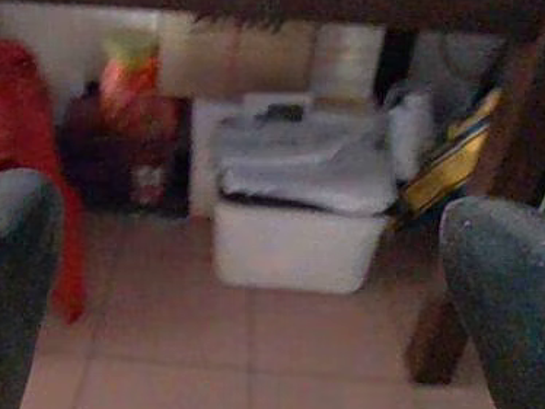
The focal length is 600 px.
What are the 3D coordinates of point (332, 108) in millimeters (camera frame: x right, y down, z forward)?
(120, -195, 1206)

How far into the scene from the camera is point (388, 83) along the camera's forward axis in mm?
1279

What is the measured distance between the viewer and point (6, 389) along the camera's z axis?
2.94 inches

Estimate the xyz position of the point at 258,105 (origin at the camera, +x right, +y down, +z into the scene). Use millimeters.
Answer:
(-28, -192, 1141)

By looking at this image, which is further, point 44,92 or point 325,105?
point 325,105

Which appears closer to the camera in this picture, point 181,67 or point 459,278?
point 459,278

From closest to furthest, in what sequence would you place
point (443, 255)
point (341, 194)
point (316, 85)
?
point (443, 255)
point (341, 194)
point (316, 85)

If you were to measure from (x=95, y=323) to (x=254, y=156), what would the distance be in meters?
0.413

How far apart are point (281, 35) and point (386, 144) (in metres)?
0.300

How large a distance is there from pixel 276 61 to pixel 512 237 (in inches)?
42.79

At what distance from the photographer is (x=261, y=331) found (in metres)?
1.083

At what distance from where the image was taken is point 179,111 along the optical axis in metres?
1.221

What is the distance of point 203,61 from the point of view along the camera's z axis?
3.674ft

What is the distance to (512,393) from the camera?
0.084 m

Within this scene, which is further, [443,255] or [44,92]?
[44,92]

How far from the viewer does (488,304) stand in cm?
9.0

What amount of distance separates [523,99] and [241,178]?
481 mm

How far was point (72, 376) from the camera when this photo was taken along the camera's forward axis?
961 mm

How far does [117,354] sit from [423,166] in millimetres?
657

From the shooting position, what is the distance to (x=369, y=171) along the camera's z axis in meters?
1.086

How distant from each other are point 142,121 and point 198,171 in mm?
158

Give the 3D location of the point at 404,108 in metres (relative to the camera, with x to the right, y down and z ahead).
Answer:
(0.257, -0.191, 1.191)

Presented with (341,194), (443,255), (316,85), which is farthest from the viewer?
(316,85)
